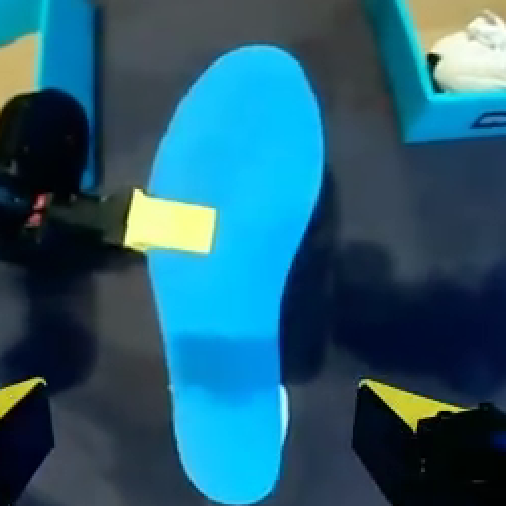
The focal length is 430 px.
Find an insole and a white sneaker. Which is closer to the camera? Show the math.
Insole: at (240, 152), depth ≈ 21.0 cm
White sneaker: at (494, 55), depth ≈ 38.0 cm
Compare the depths: 21.0 < 38.0
Answer: insole
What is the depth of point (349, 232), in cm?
48.7
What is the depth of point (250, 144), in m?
0.21
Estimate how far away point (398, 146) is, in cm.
48.0
